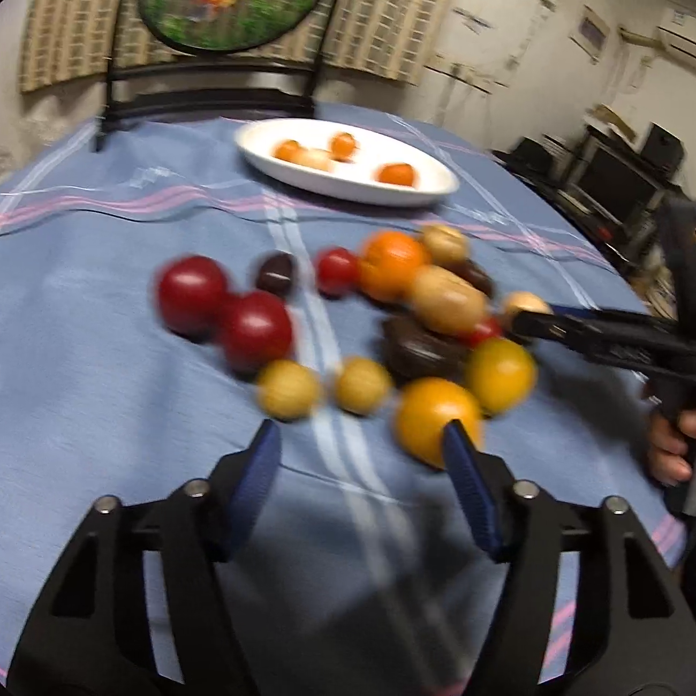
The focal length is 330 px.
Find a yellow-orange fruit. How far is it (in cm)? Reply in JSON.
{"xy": [435, 417], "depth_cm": 13.1}
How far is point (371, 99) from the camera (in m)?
0.995
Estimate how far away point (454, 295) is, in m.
0.164
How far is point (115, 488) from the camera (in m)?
0.096
